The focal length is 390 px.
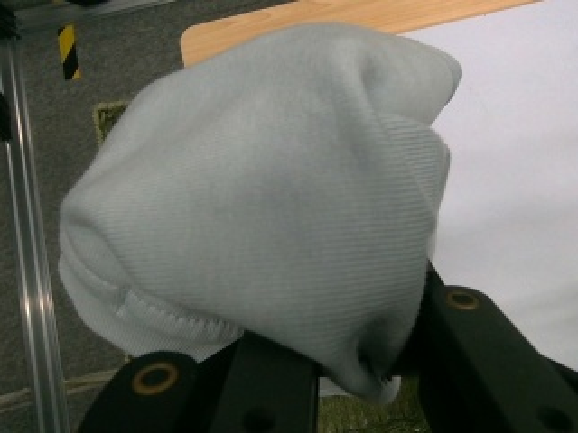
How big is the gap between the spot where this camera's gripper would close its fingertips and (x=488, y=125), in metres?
0.440

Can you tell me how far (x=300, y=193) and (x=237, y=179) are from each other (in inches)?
0.49

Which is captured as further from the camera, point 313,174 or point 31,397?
point 31,397

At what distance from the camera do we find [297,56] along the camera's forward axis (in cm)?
8.0

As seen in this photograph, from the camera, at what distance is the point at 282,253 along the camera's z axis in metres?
0.070

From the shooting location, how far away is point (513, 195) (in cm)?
45.2

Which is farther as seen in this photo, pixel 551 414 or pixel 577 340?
pixel 577 340

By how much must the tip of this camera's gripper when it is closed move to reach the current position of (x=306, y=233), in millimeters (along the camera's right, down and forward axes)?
(-12, -5, -43)

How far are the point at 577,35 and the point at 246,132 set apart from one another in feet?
1.926

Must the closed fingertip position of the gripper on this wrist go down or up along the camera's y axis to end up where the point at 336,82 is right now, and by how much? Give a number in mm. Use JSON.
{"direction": "up", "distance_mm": 33}

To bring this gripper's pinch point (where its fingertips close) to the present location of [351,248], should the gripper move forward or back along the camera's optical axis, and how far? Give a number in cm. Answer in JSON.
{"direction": "back", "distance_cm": 4.5}

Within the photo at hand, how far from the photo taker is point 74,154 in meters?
1.249

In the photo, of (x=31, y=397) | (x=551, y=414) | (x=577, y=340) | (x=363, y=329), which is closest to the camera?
(x=551, y=414)

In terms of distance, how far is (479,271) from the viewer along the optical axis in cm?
44.3

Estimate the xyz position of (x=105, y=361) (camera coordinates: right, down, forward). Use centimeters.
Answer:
(-52.8, 42.1, 115.5)

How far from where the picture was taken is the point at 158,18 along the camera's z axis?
1294 millimetres

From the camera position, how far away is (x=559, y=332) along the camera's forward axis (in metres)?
0.424

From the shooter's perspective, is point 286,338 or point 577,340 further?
point 577,340

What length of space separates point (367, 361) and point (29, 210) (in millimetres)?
1392

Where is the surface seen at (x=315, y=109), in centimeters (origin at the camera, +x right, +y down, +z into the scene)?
(0.5, -2.0, 7.4)

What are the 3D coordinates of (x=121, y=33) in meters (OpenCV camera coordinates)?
(-0.542, -0.597, 1.298)

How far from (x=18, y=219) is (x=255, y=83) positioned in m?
1.391

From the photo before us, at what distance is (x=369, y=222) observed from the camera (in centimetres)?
6.8

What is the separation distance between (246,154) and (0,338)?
4.729 feet

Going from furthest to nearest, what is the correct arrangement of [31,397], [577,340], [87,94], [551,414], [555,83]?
[87,94] → [31,397] → [555,83] → [577,340] → [551,414]

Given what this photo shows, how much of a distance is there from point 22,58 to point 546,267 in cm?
157.1

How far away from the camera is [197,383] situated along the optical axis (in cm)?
6.3
